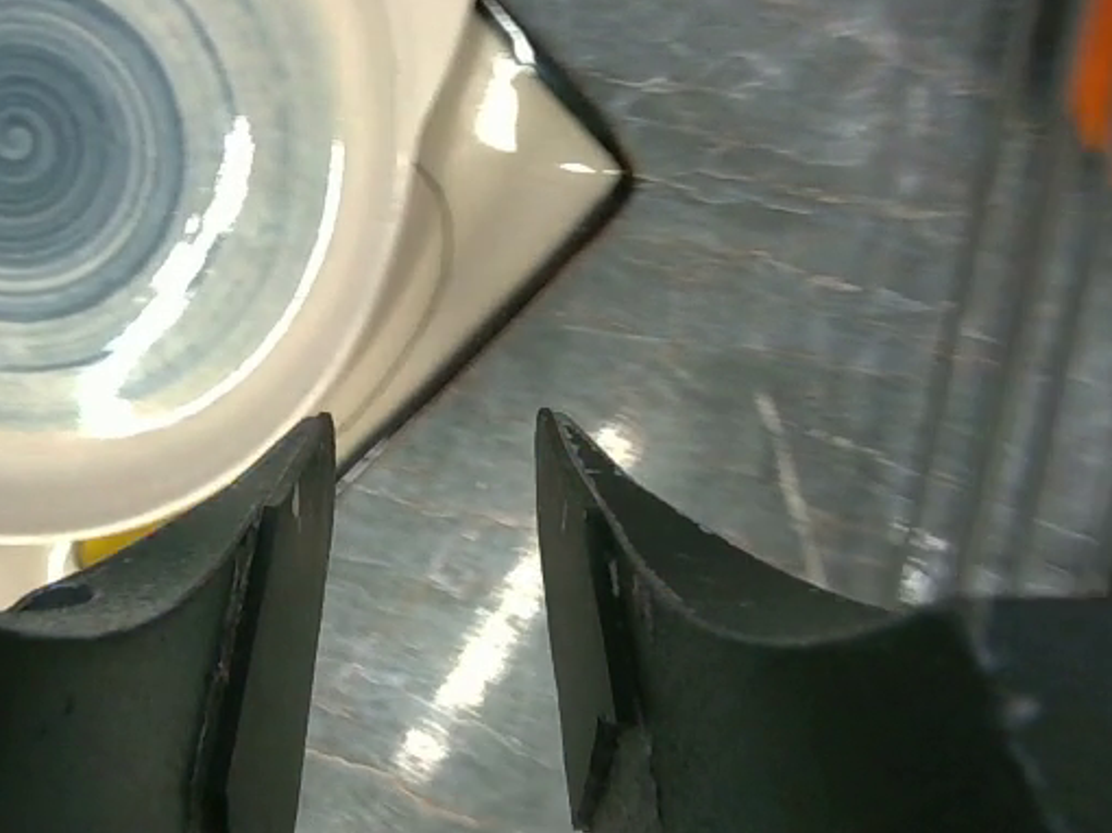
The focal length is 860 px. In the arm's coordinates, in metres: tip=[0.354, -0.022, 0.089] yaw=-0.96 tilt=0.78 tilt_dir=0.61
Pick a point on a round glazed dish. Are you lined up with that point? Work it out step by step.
Round glazed dish: pixel (75, 175)
Going straight down, the gripper lands at: (437, 380)
Gap right in the picture ≈ -0.086 m
Gap up in the picture ≈ 0.049 m
Picture right, in the arm's axes = (cos(yaw), sin(yaw)) = (cos(-0.96), sin(-0.96)) = (0.574, -0.819)
Picture up, in the arm's axes = (-sin(yaw), cos(yaw)) = (0.819, 0.574)
Move = gap right · picture right + gap up · picture up = -0.086 · (0.574, -0.819) + 0.049 · (0.819, 0.574) = (-0.009, 0.099) m
Goal = tip + move = (0.354, -0.022) + (-0.009, 0.099) = (0.345, 0.077) m
Length of the move = √((-0.009)² + 0.099²) = 0.099 m
Lined up (within 0.02 m)? 0.099 ≥ 0.02, so no
